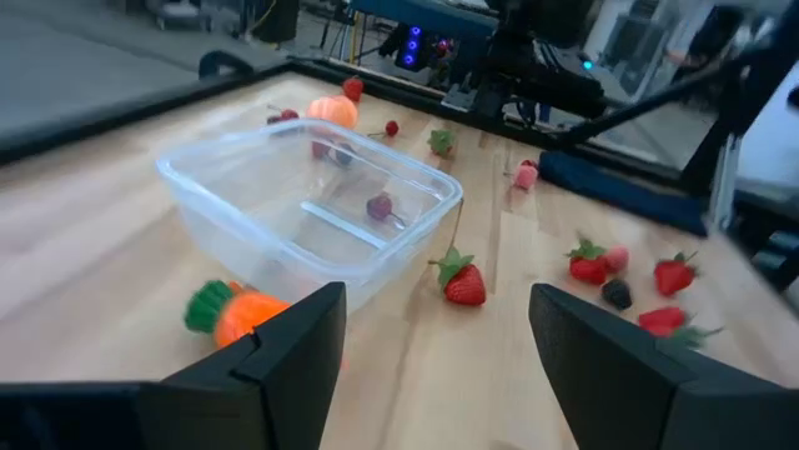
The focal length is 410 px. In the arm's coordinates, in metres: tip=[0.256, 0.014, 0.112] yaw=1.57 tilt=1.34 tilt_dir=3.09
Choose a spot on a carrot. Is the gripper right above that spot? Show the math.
Carrot: pixel (226, 313)
Going straight down, the gripper lands: below the picture
Error right in the picture ≈ -0.094 m
Error up in the picture ≈ 0.093 m
Picture right, in the arm's axes = (cos(yaw), sin(yaw)) = (cos(1.57), sin(1.57)) = (0.001, 1.000)
Picture up, in the arm's axes = (-sin(yaw), cos(yaw)) = (-1.000, 0.001)
Move = error right * picture right + error up * picture up = -0.094 * (0.001, 1.000) + 0.093 * (-1.000, 0.001) = (-0.093, -0.094) m
Goal = tip + move = (0.256, 0.014) + (-0.093, -0.094) = (0.163, -0.080) m
Distance to move = sqrt((-0.093)^2 + (-0.094)^2) = 0.132 m
Lined up (within 0.02 m)? 0.132 >= 0.02, so no
